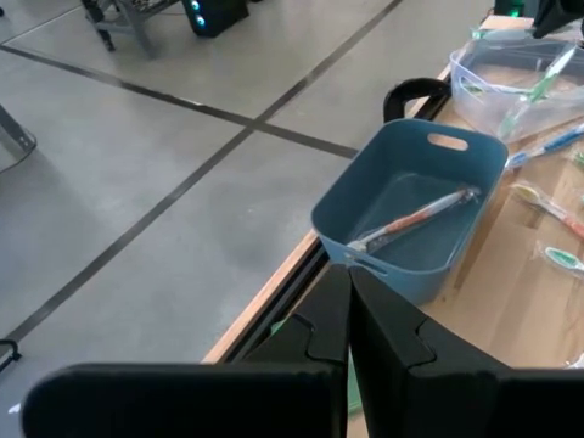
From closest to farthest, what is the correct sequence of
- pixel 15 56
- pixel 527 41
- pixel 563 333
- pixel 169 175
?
pixel 563 333, pixel 527 41, pixel 169 175, pixel 15 56

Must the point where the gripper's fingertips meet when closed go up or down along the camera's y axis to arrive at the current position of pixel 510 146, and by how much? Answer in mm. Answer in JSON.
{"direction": "up", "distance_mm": 116}

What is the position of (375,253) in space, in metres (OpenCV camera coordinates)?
(0.092, 0.038, 0.430)

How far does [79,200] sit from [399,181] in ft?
6.548

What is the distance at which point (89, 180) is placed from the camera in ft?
7.137

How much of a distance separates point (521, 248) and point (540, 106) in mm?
229

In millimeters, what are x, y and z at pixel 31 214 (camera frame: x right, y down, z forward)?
(-1335, -21, 2075)

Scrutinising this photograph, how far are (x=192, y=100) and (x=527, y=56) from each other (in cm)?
225.6

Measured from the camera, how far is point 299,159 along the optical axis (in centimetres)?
193.0

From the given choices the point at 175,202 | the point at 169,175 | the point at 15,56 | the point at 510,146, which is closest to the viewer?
the point at 510,146

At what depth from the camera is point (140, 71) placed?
302.4 cm

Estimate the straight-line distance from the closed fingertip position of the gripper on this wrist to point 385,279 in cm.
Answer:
25.7

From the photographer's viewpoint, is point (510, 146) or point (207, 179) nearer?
point (510, 146)

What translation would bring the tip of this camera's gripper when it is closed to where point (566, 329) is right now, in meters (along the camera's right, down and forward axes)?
(0.230, 0.079, 0.229)

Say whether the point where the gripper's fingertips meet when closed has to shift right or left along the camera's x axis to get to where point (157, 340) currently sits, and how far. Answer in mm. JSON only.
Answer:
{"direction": "left", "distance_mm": 490}

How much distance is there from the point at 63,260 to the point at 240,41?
82.28 inches

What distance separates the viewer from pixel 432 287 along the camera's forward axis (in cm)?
35.2

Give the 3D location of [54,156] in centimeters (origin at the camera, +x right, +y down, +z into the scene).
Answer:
(-142.7, -37.6, 243.2)

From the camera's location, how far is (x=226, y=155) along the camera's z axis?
2.084 m

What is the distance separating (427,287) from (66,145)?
2662 millimetres

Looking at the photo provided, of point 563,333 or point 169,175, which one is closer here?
point 563,333

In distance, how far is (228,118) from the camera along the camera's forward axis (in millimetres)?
2329

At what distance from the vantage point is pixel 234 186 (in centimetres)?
190.0

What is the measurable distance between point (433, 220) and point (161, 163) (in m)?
1.935

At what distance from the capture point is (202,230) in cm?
174.1

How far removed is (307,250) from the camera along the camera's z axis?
0.441m
